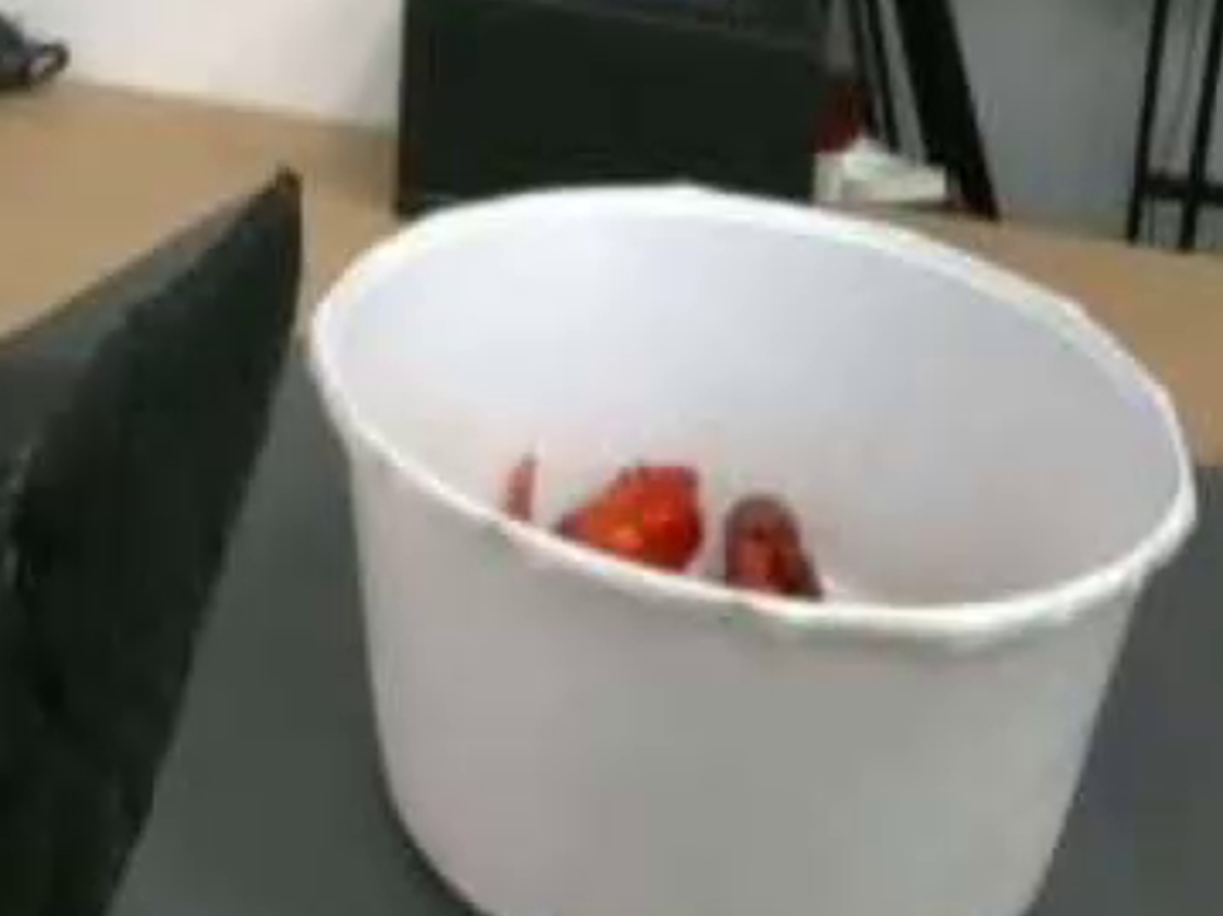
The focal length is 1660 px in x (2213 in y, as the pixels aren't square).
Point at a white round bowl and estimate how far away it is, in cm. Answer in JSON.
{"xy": [747, 641], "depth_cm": 35.2}
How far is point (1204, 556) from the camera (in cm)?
61.8
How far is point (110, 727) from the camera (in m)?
0.103
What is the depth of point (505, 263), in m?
0.518
